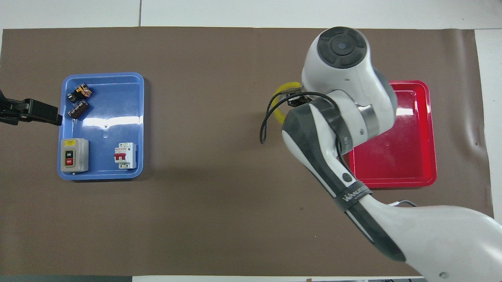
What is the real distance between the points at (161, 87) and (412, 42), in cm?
84.2
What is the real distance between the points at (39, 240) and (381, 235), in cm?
95.5
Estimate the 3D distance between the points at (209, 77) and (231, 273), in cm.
62.0
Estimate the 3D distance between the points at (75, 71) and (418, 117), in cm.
112.0
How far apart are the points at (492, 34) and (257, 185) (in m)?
0.928
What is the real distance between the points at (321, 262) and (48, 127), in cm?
95.7
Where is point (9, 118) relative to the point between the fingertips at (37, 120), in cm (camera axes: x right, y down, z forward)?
2.0, 0.3, -8.6
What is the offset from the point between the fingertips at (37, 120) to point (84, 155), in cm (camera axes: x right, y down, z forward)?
-8.0, 8.5, 28.2
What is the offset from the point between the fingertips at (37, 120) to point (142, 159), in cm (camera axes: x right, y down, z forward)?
9.6, 9.7, 27.9
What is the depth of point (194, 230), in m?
0.825
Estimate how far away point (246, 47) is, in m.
0.889
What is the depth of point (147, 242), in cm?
81.6
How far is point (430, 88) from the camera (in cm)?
85.7
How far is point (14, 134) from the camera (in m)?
0.857
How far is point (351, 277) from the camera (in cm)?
81.3
